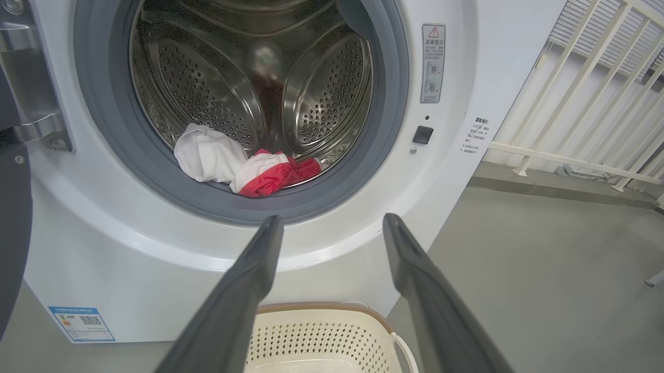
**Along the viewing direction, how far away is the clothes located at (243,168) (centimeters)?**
About 38.0 centimeters from the camera.

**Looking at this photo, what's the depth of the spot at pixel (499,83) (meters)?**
The camera is 0.287 meters from the spot at pixel (499,83).

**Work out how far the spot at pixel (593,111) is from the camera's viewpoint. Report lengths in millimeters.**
1387 millimeters from the camera.

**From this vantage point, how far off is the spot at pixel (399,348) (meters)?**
0.485 meters or so.

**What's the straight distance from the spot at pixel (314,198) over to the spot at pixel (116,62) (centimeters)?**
It comes to 26.2 centimeters.

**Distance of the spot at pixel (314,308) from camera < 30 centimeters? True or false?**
False.

